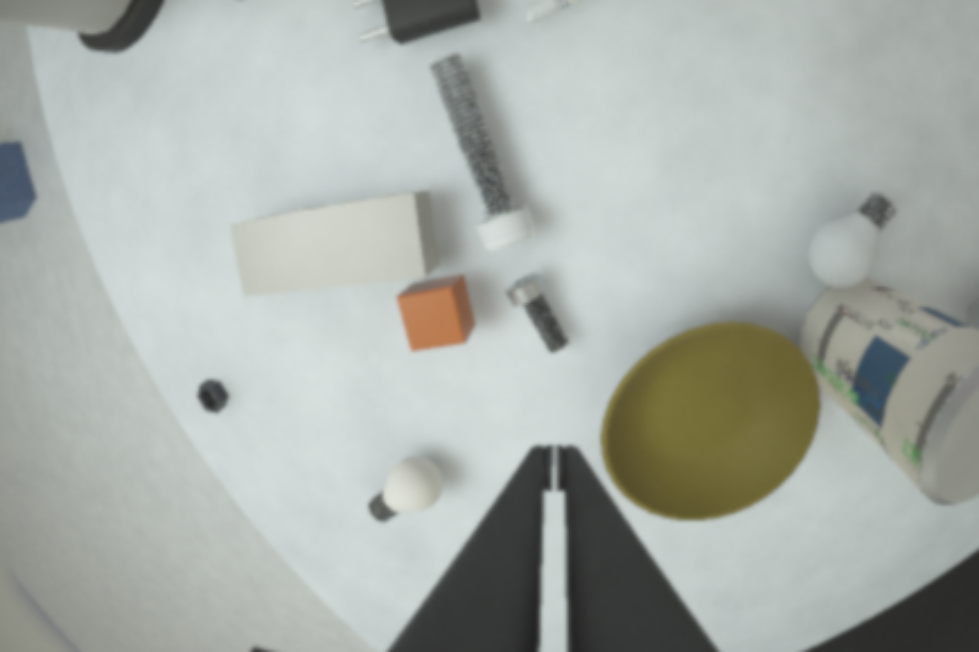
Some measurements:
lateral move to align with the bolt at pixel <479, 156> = Left by 0.033 metres.
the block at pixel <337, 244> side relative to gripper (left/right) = Left.
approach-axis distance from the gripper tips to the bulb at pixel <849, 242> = 0.072 metres.
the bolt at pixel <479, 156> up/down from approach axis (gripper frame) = Up by 0.087 metres.
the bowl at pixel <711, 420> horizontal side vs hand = Right.
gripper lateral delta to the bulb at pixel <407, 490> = Left by 0.079 metres.
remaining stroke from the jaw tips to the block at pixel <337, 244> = 0.083 metres.
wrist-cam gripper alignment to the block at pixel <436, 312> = Left by 0.053 metres, then up by 0.019 metres.
